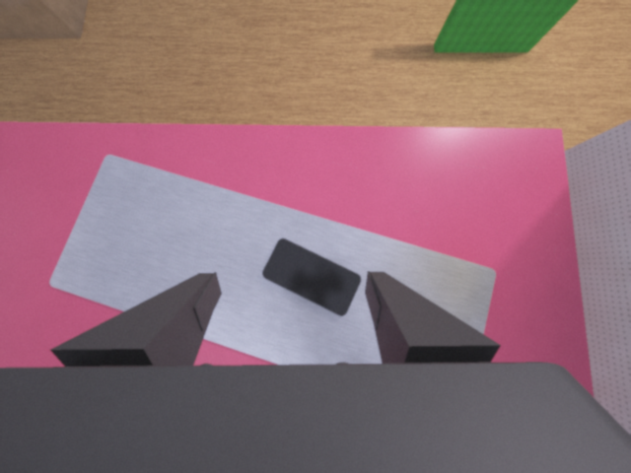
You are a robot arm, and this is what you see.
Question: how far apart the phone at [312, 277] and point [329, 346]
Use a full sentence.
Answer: The direct distance between the phone at [312, 277] and point [329, 346] works out to 0.106 m.

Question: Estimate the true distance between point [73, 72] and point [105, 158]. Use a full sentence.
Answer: The Euclidean distance from point [73, 72] to point [105, 158] measures 1.802 m.

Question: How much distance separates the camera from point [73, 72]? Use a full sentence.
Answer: Point [73, 72] has a depth from the camera of 1.437 m.

